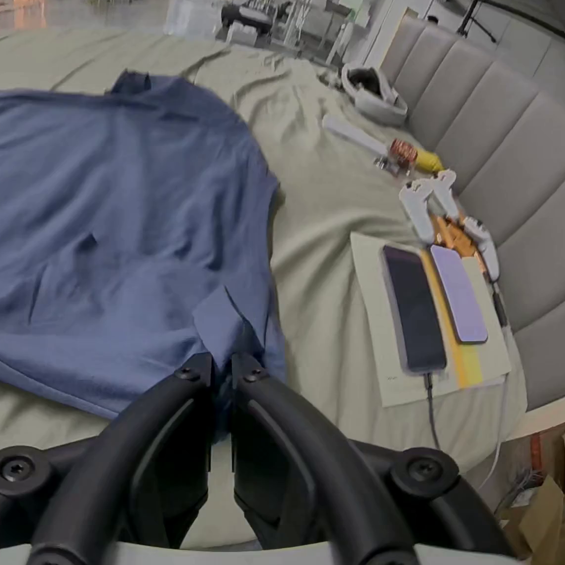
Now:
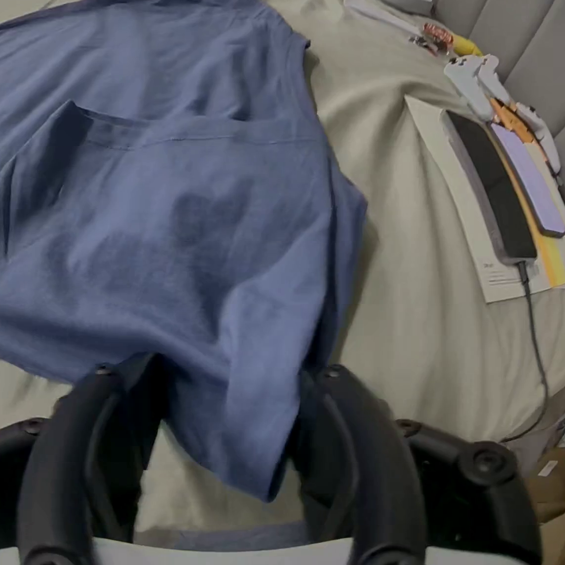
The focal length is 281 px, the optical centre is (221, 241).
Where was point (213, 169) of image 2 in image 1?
[187, 308]
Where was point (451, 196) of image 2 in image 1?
[367, 326]
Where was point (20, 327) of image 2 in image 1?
[46, 398]
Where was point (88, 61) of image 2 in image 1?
[98, 177]
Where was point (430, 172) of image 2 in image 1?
[353, 307]
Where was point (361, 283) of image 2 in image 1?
hidden
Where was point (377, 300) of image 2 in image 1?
hidden
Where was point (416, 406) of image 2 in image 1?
hidden
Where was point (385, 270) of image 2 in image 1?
[296, 385]
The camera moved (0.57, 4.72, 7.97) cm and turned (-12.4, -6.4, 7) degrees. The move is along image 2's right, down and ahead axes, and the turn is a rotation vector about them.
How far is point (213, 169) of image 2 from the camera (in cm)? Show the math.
In image 1: (187, 308)
Lens distortion: small
With the camera's turn undone = (187, 308) rotated by (12.4, 6.4, -7) degrees = (224, 247)
Disparity in y = 247 − 169 = 78 px
Pixels from centre = 247 − 241 = 6 px
Depth = (focal length × move down − pixels from centre × move ahead) / disparity = (281 × 4.72 − 6 × 7.97) / 78 = (1326.32 − 47.82) / 78 = 1278.5 / 78 = 16.4 cm
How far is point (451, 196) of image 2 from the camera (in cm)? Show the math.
In image 1: (367, 326)
Lens distortion: too large to triangulate
Depth ≈ 17.1 cm
